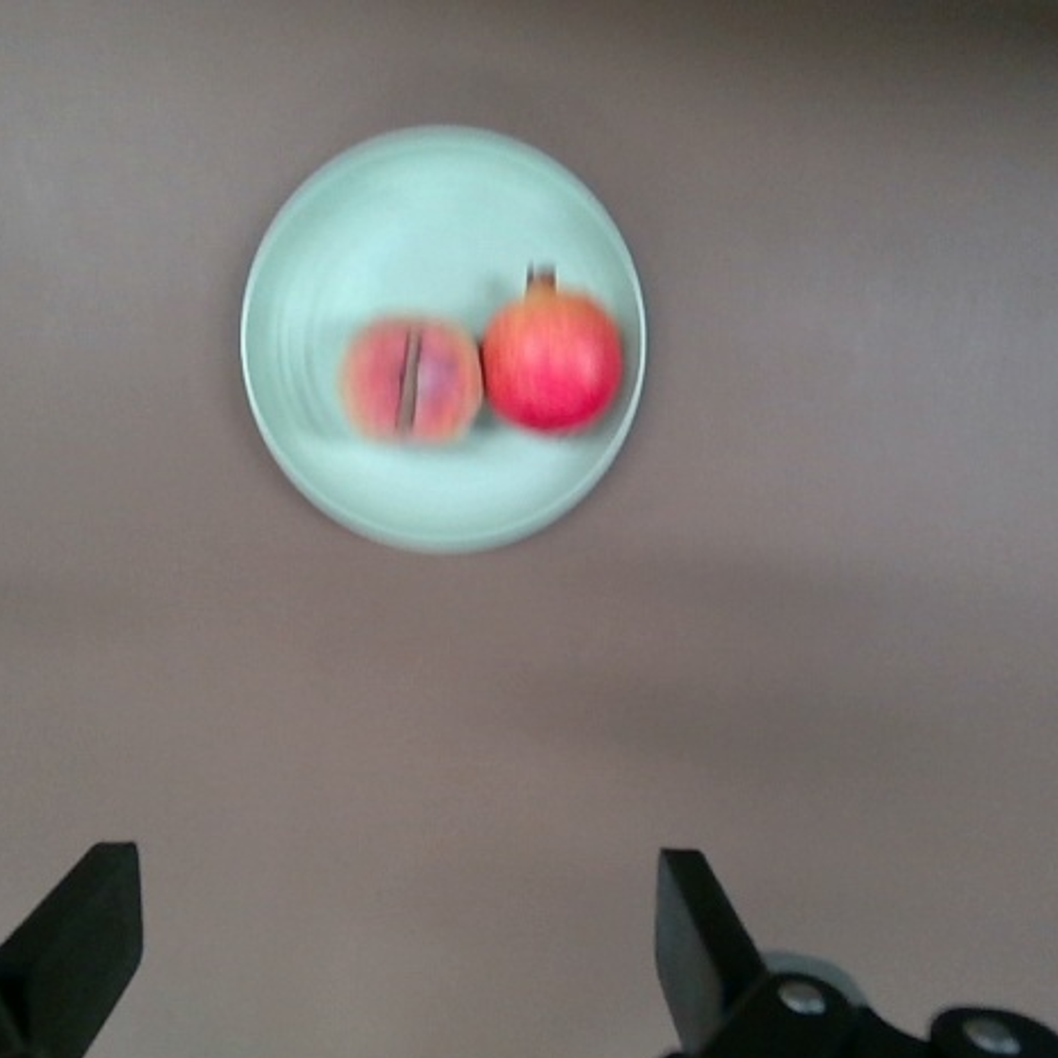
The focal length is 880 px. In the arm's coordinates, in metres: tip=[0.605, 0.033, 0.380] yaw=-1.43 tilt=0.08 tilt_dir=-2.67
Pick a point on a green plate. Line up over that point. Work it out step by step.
Green plate: pixel (412, 205)
Going straight down, the gripper lands at: (424, 533)
Error right in the image ≈ -0.004 m
Error up in the image ≈ 0.186 m
Image right, in the arm's axes = (cos(yaw), sin(yaw)) = (cos(-1.43), sin(-1.43)) = (0.140, -0.990)
Image up, in the arm's axes = (-sin(yaw), cos(yaw)) = (0.990, 0.140)
Move = error right · image right + error up · image up = -0.004 · (0.140, -0.990) + 0.186 · (0.990, 0.140) = (0.184, 0.030) m
Goal = tip + move = (0.605, 0.033) + (0.184, 0.030) = (0.789, 0.063) m
Distance to move = √(0.184² + 0.030²) = 0.186 m
Lined up to begin with (within 0.02 m)? 0.186 ≥ 0.02, so no
